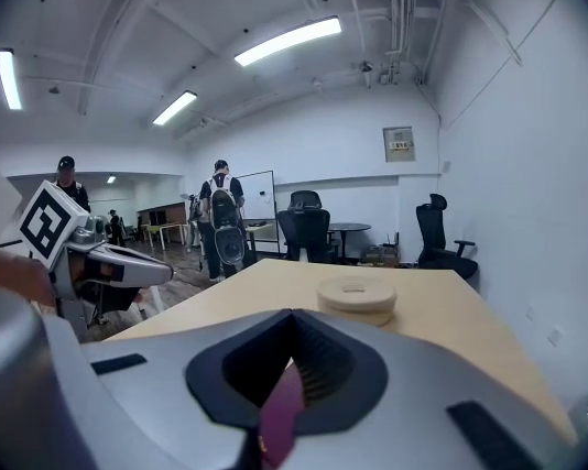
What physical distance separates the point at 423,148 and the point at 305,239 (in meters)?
2.253

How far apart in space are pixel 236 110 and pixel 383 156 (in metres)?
2.974

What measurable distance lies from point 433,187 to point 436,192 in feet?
0.270

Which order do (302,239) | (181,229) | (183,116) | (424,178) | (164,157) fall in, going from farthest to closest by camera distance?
(181,229) → (164,157) → (183,116) → (424,178) → (302,239)

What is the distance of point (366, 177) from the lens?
7.978 feet

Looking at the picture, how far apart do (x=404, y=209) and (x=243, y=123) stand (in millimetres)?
3524

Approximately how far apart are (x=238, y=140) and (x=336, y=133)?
6.947 feet

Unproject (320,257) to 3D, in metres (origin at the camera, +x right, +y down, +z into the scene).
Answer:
(0.261, 0.213, 1.581)

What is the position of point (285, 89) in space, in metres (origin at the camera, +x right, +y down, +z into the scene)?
(-0.148, -2.557, 2.332)

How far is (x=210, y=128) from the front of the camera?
336.1 cm

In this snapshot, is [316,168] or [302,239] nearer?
[302,239]

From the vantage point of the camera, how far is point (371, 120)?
212.7 centimetres

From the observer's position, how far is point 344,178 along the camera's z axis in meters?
2.579

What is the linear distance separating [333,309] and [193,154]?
517.9 centimetres

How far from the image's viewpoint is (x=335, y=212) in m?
2.759

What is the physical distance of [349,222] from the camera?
8.789ft

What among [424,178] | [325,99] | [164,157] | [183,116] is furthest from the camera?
[164,157]

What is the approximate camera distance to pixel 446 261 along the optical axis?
4.083 feet

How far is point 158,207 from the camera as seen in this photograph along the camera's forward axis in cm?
491.8

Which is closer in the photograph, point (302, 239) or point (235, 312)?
point (235, 312)

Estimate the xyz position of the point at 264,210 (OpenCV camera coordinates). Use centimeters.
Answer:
(-54.4, -45.2, 303.7)

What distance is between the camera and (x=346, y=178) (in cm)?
257.0

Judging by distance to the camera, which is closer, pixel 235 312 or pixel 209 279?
pixel 235 312
